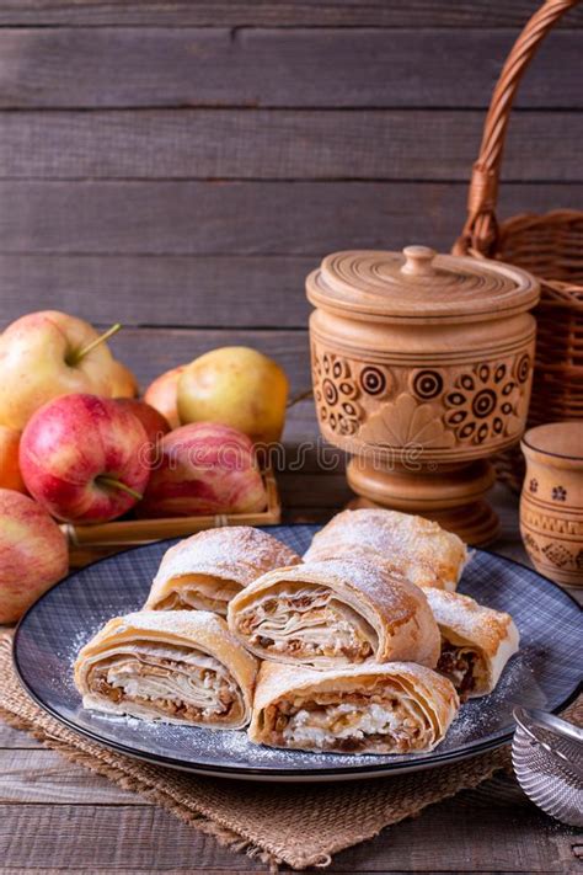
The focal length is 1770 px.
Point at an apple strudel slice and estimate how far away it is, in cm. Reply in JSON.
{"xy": [333, 617], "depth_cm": 85.4}
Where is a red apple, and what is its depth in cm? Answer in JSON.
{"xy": [85, 458], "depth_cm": 101.0}
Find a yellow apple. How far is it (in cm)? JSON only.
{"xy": [235, 393], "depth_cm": 113.6}
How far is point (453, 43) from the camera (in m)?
1.317
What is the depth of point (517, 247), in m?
1.249
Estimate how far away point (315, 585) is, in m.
0.860
